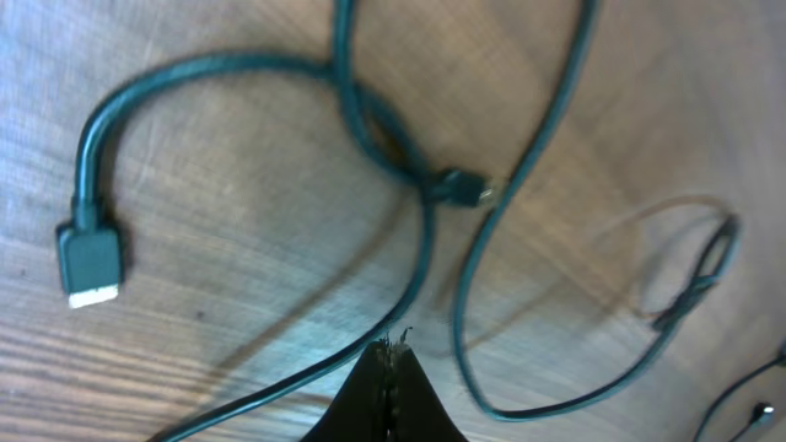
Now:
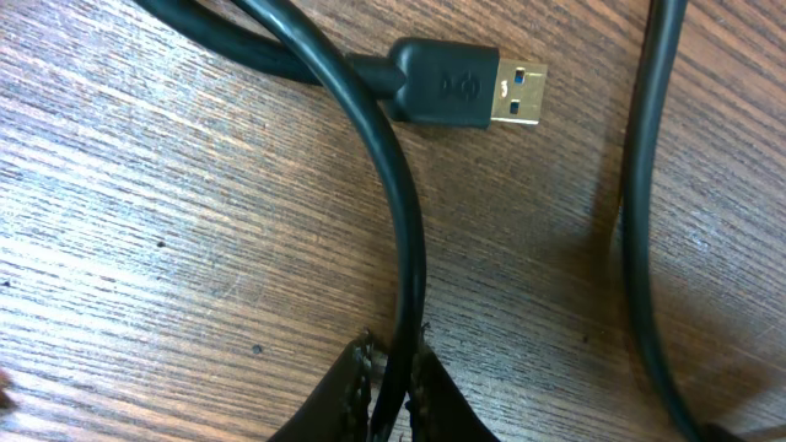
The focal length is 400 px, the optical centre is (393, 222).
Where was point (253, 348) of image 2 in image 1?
[197, 314]
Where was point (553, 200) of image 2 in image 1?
[392, 236]
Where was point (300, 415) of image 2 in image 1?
on the gripper
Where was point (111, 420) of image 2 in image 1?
[83, 361]
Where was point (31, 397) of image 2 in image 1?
[22, 347]
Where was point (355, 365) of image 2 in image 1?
on the gripper
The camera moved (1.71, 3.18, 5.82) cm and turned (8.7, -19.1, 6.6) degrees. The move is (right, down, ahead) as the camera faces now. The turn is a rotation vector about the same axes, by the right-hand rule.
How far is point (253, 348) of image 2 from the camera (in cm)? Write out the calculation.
In image 1: (197, 314)
Lens distortion: small
With the camera's turn undone = (197, 314) rotated by (-8.7, 19.1, -6.6) degrees = (353, 383)
Disparity in x = 353 - 253 = 100 px
Pixels from centre = 353 - 393 = -40 px
Depth = (focal length * move right - pixels from centre * move ahead) / disparity = (400 * 1.71 - (-40) * 5.82) / 100 = (684 - (-232.8)) / 100 = 916.8 / 100 = 9.2 cm
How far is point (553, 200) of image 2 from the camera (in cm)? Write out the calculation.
In image 1: (392, 236)
Lens distortion: small
With the camera's turn undone = (392, 236) rotated by (-8.7, 19.1, -6.6) degrees = (537, 293)
Disparity in y = 293 - 200 = 93 px
Pixels from centre = 293 - 222 = 71 px
Depth = (focal length * move down - pixels from centre * move ahead) / disparity = (400 * 3.18 - 71 * 5.82) / 93 = (1272 - 413.22) / 93 = 858.78 / 93 = 9.2 cm
